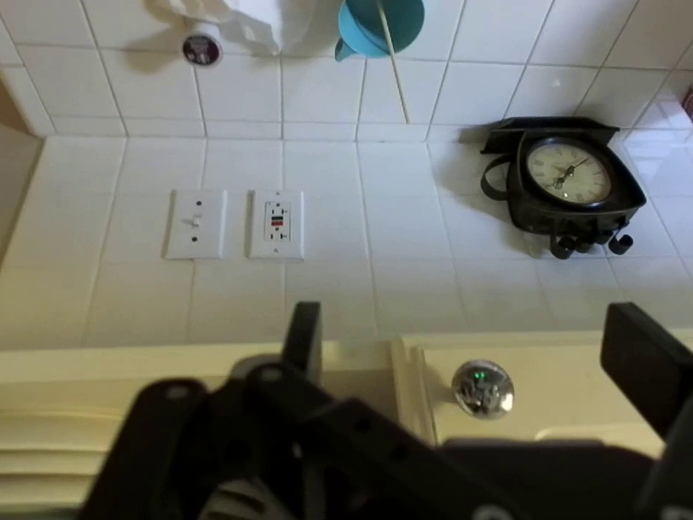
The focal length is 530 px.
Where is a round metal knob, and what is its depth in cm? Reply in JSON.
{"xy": [484, 391], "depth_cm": 25.5}
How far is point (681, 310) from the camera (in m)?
0.697
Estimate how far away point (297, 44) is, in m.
0.672
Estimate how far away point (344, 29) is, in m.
0.603
